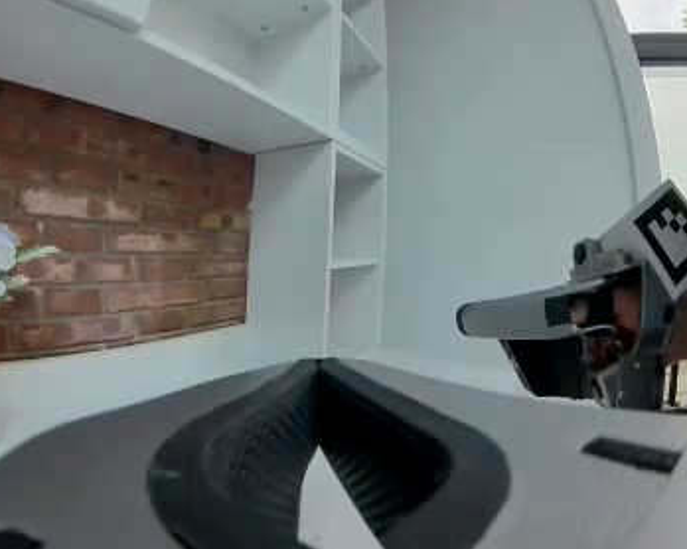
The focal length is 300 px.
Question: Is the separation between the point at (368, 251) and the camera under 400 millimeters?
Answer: No

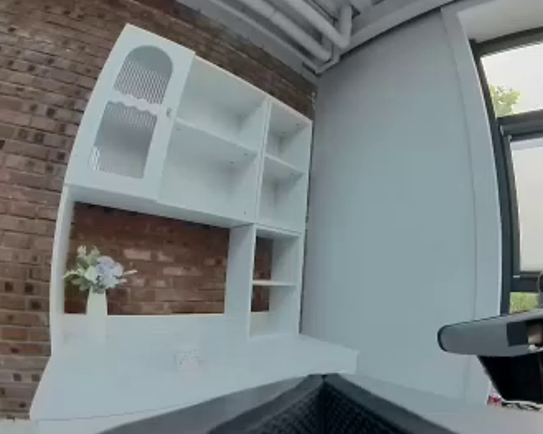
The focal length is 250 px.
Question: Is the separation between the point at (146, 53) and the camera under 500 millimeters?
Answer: No

